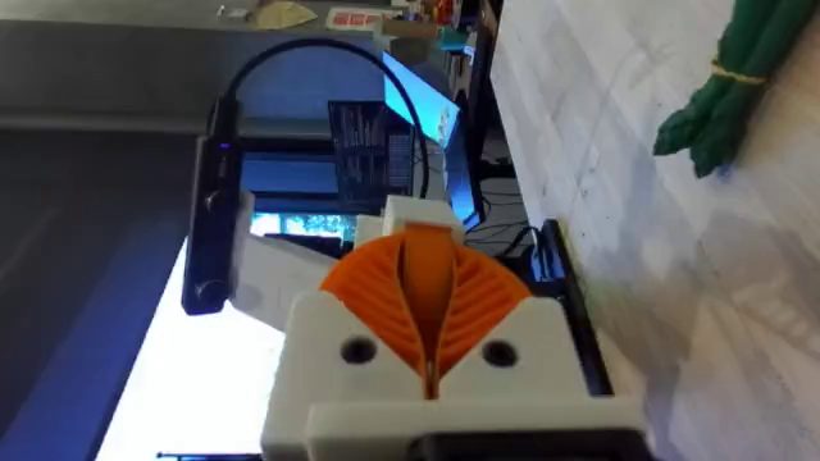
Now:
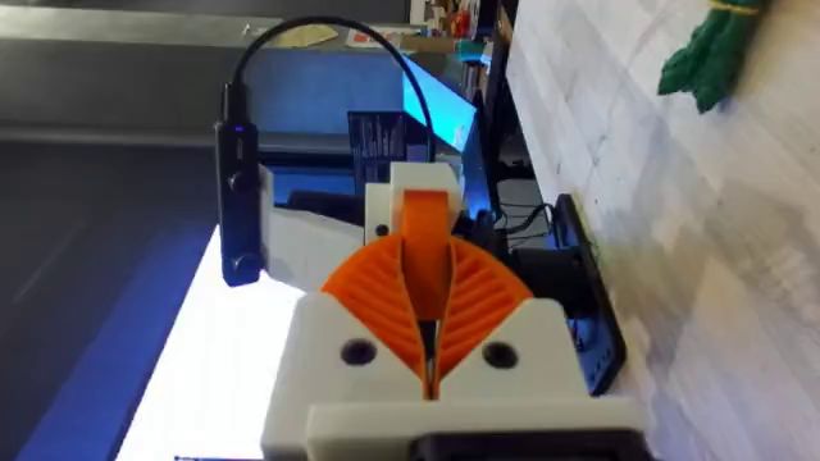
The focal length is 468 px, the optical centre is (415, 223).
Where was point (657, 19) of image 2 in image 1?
[653, 59]
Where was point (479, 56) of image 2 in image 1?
[462, 47]
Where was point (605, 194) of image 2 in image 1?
[593, 229]
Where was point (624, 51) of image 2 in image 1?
[615, 84]
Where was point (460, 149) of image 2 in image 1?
[444, 145]
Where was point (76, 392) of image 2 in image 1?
[52, 388]
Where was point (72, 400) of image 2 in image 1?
[49, 396]
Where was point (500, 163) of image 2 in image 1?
[483, 162]
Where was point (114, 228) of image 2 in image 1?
[87, 218]
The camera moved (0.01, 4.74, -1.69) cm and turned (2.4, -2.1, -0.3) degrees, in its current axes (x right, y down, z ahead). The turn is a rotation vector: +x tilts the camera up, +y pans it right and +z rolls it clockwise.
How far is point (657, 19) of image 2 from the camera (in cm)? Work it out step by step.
Same point in image 1: (653, 59)
Lens distortion: small
With the camera's turn undone = (653, 59) rotated by (-2.4, 2.1, 0.3) degrees = (672, 79)
Parallax in y = 79 - 19 = 60 px
Pixels from centre = 79 - 223 = -144 px
Depth = (focal length * move down - pixels from centre * move ahead) / parallax = (468 * 4.74 - (-144) * (-1.69)) / 60 = (2218.32 - 243.36) / 60 = 1974.96 / 60 = 32.9 cm
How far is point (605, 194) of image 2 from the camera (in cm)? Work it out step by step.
Same point in image 1: (593, 229)
Lens distortion: small
With the camera's turn undone = (593, 229) rotated by (-2.4, 2.1, 0.3) degrees = (613, 250)
Parallax in y = 250 - 194 = 56 px
Pixels from centre = 250 - 223 = 27 px
Depth = (focal length * move down - pixels from centre * move ahead) / parallax = (468 * 4.74 - 27 * (-1.69)) / 56 = (2218.32 - (-45.63)) / 56 = 2263.95 / 56 = 40.4 cm
